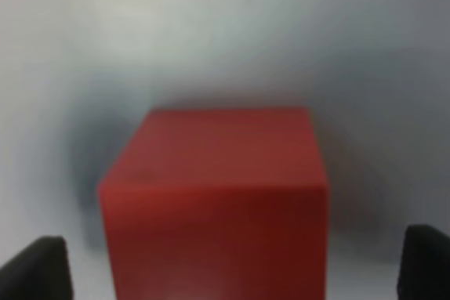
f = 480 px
Hey, is the small matte red cube within 70 millimetres of your fingertips right now? Return a boolean.
true

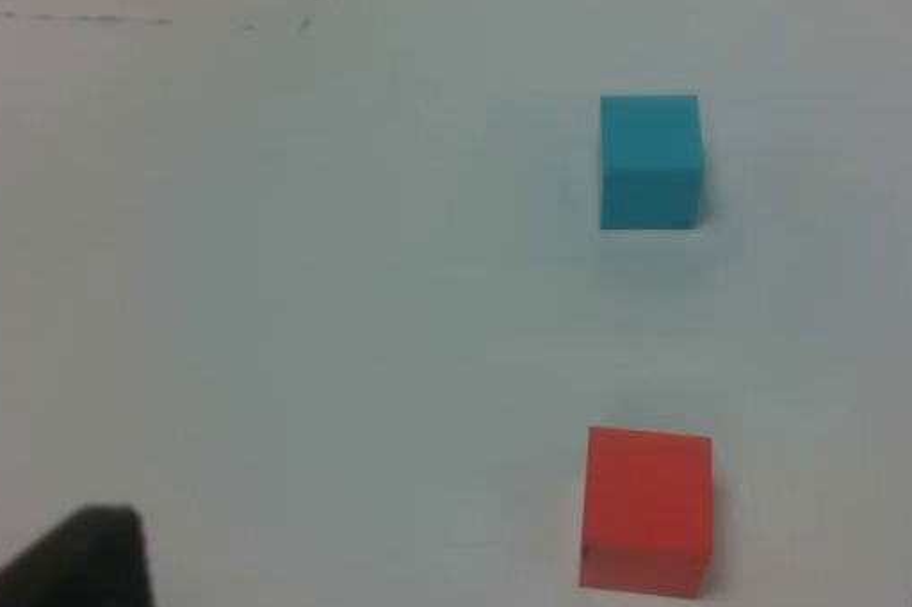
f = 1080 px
Hey, is the small matte red cube at pixel (647, 527) within 100 millimetres of your fingertips right now? Return a boolean.
false

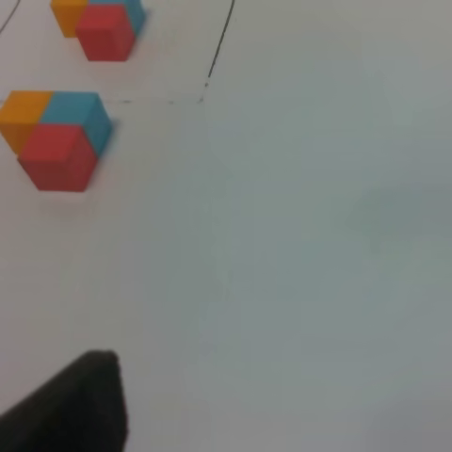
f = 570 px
Hey, is the small matte red cube at pixel (57, 157) within 900 millimetres of your fingertips right now? Return a boolean.
true

